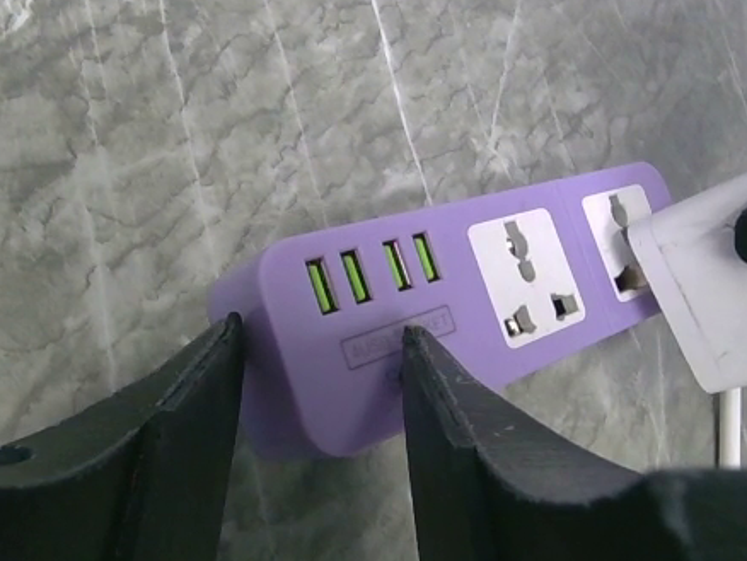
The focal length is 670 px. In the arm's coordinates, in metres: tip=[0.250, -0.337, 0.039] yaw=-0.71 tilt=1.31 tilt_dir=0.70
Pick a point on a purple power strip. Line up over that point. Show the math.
Purple power strip: at (323, 391)
Going straight down, the gripper lands at: (322, 337)
Error right in the picture ≈ -0.002 m
Error up in the picture ≈ -0.013 m
Picture right, in the arm's axes = (cos(yaw), sin(yaw)) = (cos(-0.71), sin(-0.71)) = (0.758, -0.652)
Picture up, in the arm's axes = (-sin(yaw), cos(yaw)) = (0.652, 0.758)
Move = error right · picture right + error up · picture up = -0.002 · (0.758, -0.652) + (-0.013) · (0.652, 0.758) = (-0.010, -0.009) m
Target = tip + move = (0.250, -0.337) + (-0.010, -0.009) = (0.240, -0.346) m
Distance to move = √((-0.010)² + (-0.009)²) = 0.013 m
Lined up before the move (within 0.02 m)? 0.013 < 0.02, so yes
